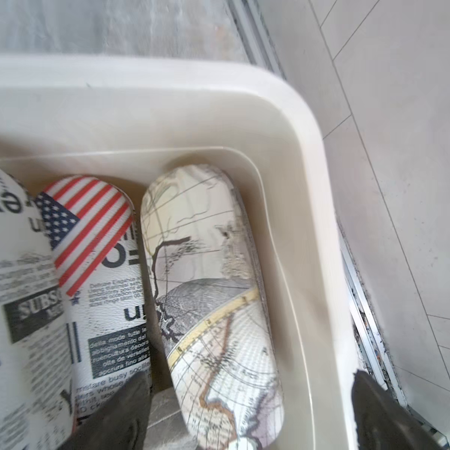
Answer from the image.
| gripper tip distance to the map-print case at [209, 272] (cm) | 6.3 |
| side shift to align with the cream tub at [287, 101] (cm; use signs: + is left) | -1.9 |
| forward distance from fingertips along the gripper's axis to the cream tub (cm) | 7.7 |
